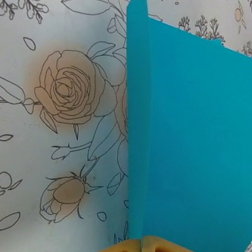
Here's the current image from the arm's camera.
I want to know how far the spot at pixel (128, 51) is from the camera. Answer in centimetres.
12.0cm

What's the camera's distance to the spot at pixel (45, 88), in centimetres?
10.0cm

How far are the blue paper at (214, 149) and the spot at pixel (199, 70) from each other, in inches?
1.2in

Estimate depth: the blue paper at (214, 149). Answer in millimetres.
109mm

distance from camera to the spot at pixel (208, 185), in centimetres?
11.2cm

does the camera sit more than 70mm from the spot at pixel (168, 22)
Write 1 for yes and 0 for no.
1

